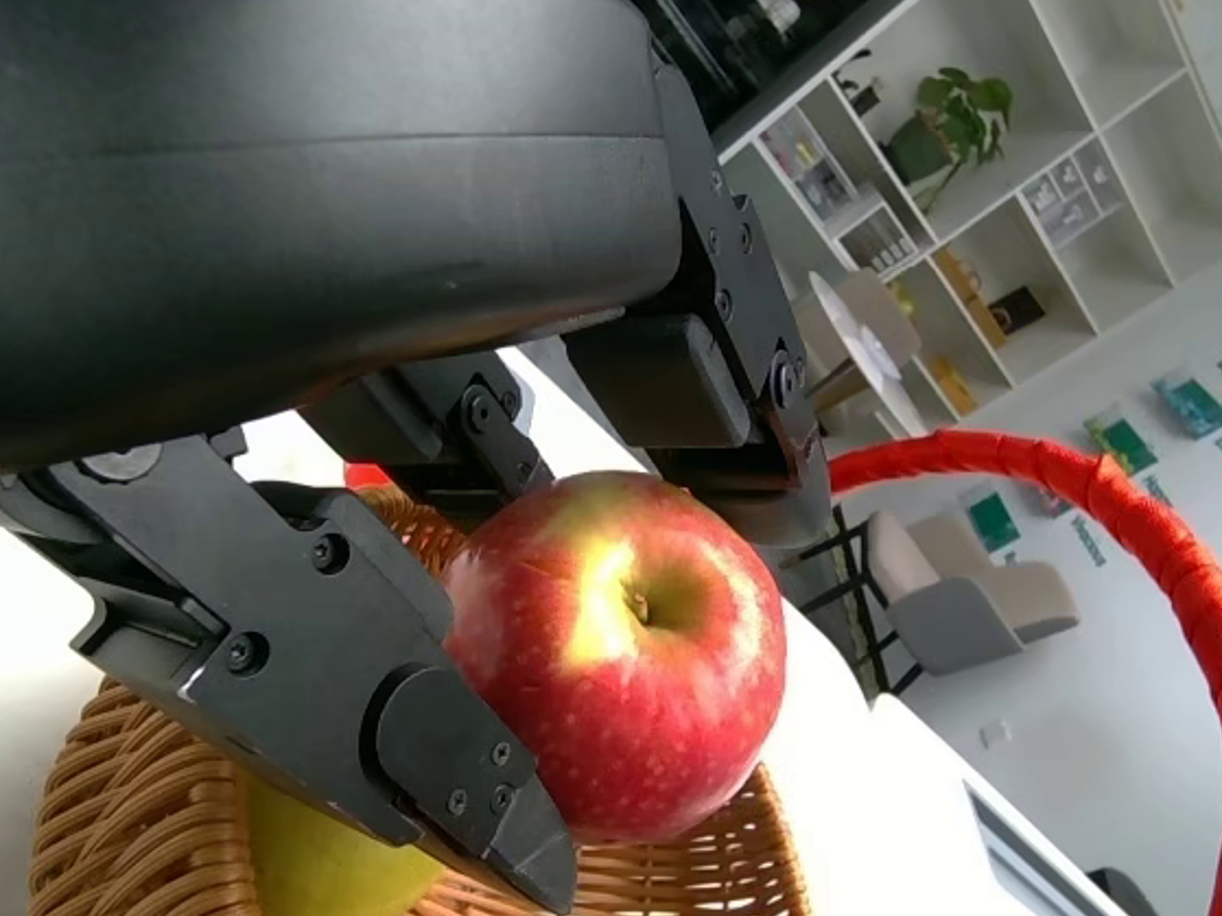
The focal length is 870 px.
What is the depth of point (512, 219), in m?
0.076
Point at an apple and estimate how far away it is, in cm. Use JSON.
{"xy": [624, 683], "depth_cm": 13.4}
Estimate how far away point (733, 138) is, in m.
3.512
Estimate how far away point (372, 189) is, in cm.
6.5
